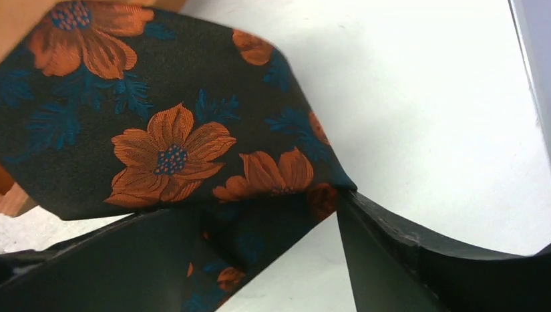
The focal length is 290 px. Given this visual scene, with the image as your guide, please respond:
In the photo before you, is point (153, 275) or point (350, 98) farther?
point (350, 98)

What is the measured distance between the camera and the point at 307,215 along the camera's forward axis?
0.164 m

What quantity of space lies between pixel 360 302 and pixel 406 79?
5.95 inches

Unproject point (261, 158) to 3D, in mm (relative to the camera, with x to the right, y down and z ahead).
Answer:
(-6, 1, 127)

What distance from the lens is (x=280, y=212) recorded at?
16.9 cm

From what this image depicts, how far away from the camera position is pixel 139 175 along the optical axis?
111mm

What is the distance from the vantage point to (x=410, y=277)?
0.236ft

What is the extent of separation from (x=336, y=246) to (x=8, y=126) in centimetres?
18.8

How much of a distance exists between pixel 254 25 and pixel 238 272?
145 millimetres

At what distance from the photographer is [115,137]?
11.1 centimetres

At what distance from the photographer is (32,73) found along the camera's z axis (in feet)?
0.363

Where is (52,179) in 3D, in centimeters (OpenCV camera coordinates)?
(-8.2, 0.9, 10.5)

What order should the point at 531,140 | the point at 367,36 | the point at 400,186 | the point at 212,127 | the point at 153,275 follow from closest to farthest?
the point at 153,275 < the point at 212,127 < the point at 367,36 < the point at 400,186 < the point at 531,140

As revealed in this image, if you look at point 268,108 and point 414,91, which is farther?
point 414,91

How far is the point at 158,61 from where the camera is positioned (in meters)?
0.121

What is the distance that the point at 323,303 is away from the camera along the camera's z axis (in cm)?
20.8

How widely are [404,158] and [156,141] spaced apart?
168mm

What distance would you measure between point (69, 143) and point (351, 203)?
0.374 feet

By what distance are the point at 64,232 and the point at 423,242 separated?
0.588ft

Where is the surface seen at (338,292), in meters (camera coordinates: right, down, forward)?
(0.046, 0.099, 0.210)

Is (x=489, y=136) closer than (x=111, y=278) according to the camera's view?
No

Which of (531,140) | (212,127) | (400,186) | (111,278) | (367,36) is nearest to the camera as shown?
(111,278)

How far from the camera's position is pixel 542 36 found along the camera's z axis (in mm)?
236
